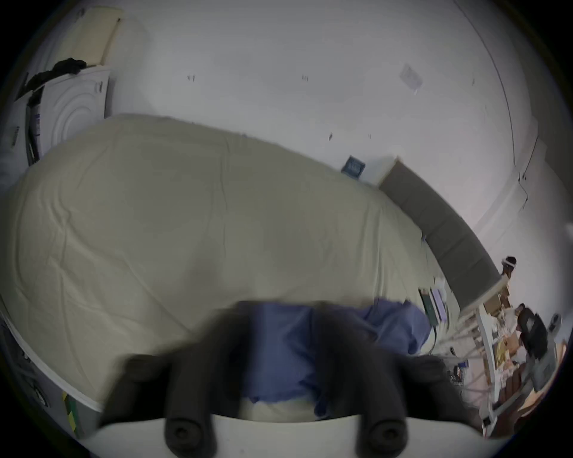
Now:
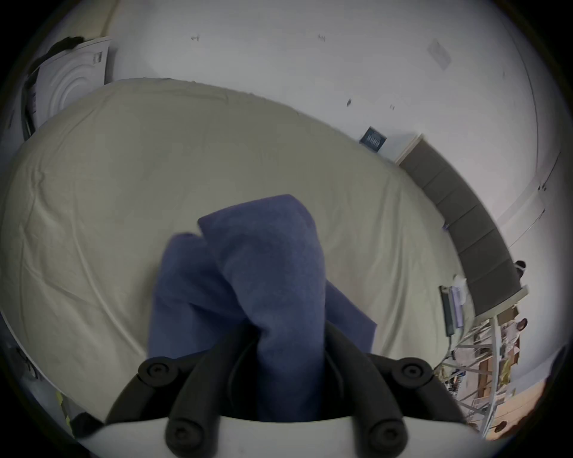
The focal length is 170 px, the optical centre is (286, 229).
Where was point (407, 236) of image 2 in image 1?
[385, 252]
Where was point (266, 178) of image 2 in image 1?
[278, 224]
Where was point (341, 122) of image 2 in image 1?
[324, 154]
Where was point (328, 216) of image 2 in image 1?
[323, 247]
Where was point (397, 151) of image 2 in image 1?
[376, 175]
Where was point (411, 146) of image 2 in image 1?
[389, 168]
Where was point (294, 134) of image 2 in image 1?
[289, 179]
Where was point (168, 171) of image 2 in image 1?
[208, 223]
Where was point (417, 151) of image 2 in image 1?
[394, 173]
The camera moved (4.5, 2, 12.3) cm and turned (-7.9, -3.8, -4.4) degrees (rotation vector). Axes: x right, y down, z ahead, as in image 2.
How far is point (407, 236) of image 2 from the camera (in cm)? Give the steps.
In image 1: (385, 252)
Lens distortion: too large to triangulate
Depth ≈ 41.0 cm
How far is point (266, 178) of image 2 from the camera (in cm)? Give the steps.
In image 1: (278, 224)
Lens distortion: small
Corrected for the turn = (278, 224) rotated by (7.9, 3.8, 4.4) degrees = (291, 200)
Shift in x = 291 - 266 = 25 px
Pixels from centre = 291 - 286 = 5 px
Depth = (focal length × move right - pixels from centre × move ahead) / shift = (170 × 4.5 - 5 × 12.3) / 25 = (765 - 61.5) / 25 = 703.5 / 25 = 28.1 cm
